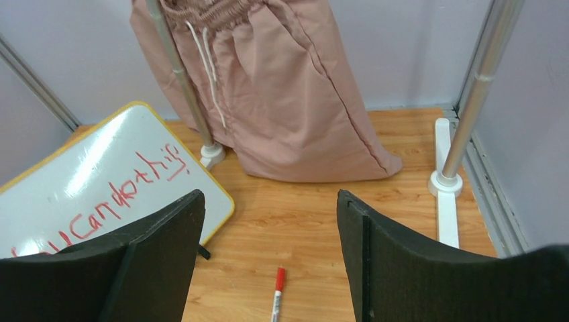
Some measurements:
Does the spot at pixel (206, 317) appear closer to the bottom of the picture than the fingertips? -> yes
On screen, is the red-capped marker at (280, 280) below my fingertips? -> yes
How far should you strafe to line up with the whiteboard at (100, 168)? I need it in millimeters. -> 291 mm left
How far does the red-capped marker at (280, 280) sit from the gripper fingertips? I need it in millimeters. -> 392 mm
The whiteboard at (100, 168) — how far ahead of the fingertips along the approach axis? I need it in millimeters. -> 209 mm
